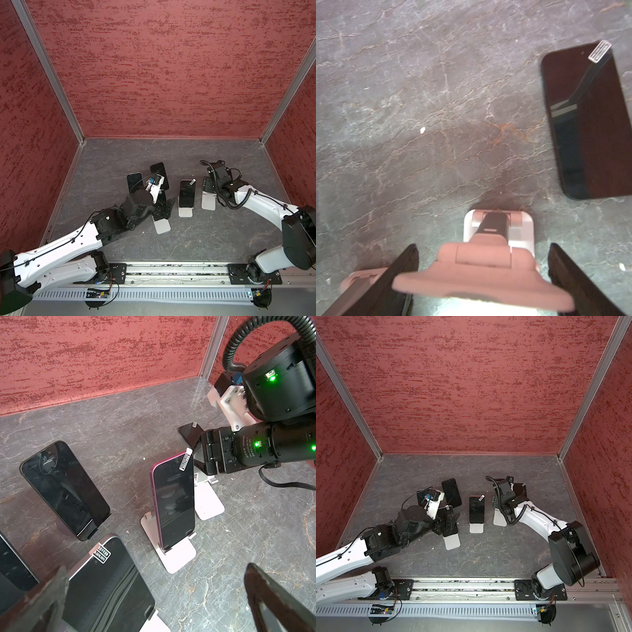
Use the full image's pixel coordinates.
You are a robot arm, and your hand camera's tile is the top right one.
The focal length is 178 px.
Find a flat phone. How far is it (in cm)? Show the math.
Location: (592, 123)
Opposite edges: (572, 47), (606, 197)
Size in pixels = sqrt((606 - 572)**2 + (197 - 47)**2) = 154 px
Actual size ~ 14.9 cm
Distance = focal length * actual size / size in pixels = 178 * 14.9 / 154 = 17.2 cm
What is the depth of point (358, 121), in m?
0.22
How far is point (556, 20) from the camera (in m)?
0.21
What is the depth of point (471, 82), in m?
0.21
